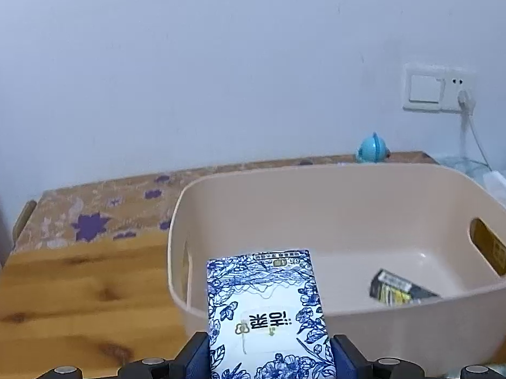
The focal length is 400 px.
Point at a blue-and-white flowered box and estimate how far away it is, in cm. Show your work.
Location: (271, 352)
Edges: (209, 334), (323, 320)
Apparent size = √((323 - 209)² + (334 - 320)²) = 115 px
Physical size ≈ 4.2 cm
Distance = focal length · physical size / apparent size = 400 · 4.2 / 115 = 14.6 cm
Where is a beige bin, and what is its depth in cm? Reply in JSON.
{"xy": [361, 218], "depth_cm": 43.4}
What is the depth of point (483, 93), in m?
0.712
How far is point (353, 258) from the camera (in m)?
0.453
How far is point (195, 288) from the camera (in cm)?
35.6
